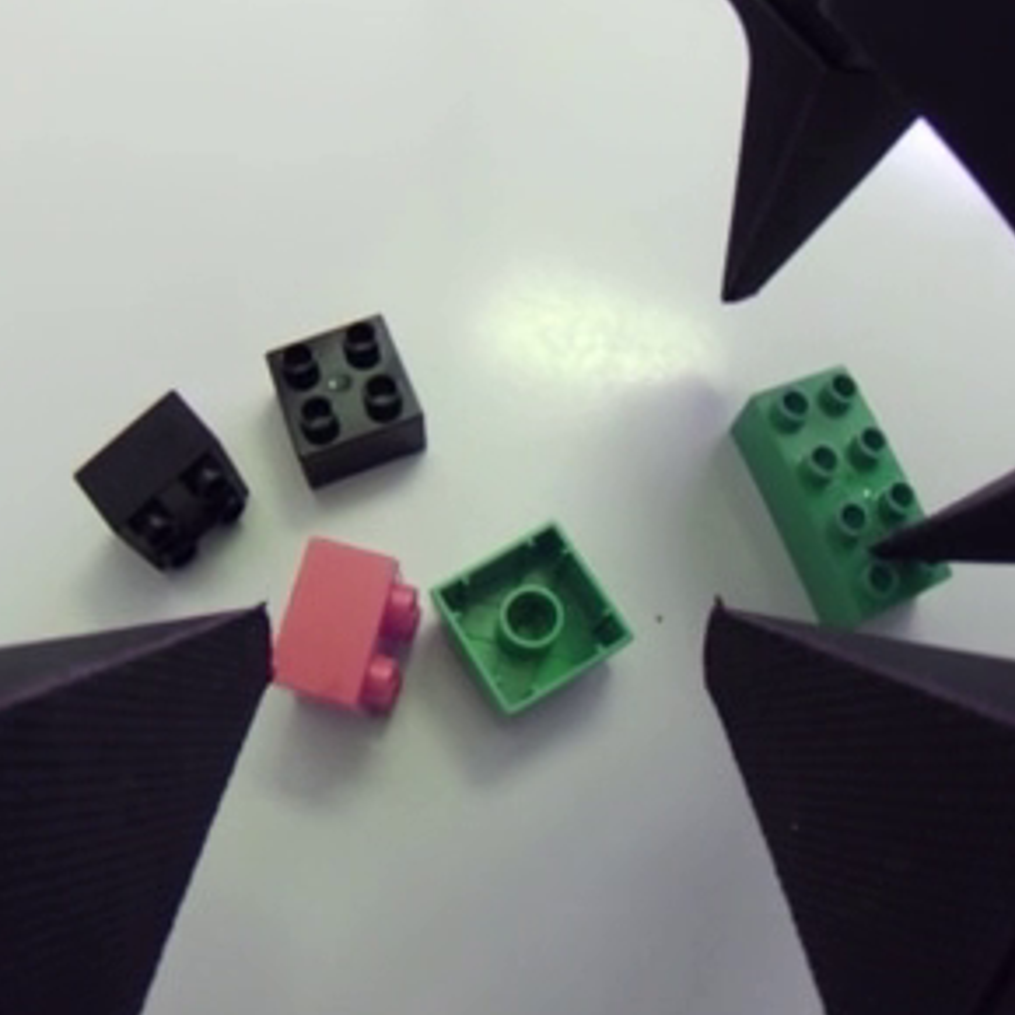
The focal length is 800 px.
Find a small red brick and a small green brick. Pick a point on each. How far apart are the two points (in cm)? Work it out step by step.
Small red brick: at (337, 621), depth ≈ 15.1 cm
Small green brick: at (526, 621), depth ≈ 16.9 cm
Gap in the image plane ≈ 3.8 cm
Depth gap = 16.9 - 15.1 = 1.8 cm
Straight-line distance = √(gap in the image plane² + depth gap²) = √(3.8² + 1.8²) = 4.2 cm
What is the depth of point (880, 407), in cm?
21.1
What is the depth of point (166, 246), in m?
0.229
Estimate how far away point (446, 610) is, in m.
0.160
